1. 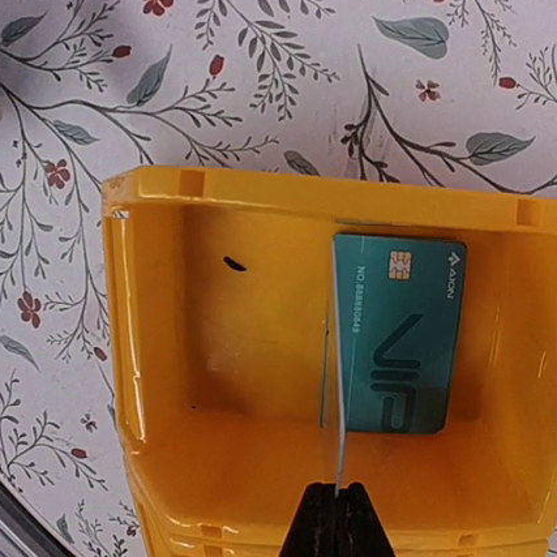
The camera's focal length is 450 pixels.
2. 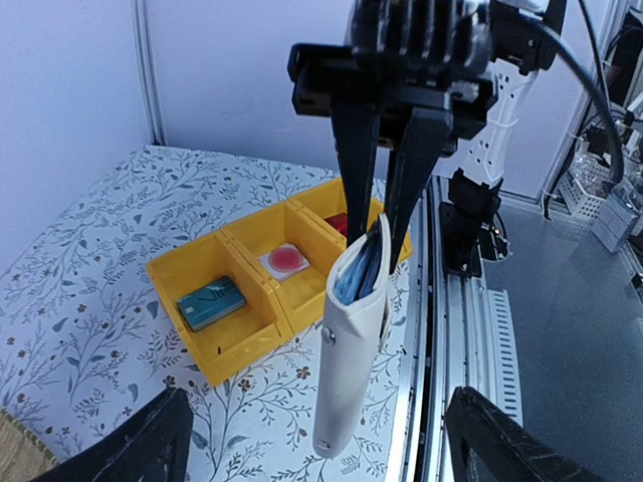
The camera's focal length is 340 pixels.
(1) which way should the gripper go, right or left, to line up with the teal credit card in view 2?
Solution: left
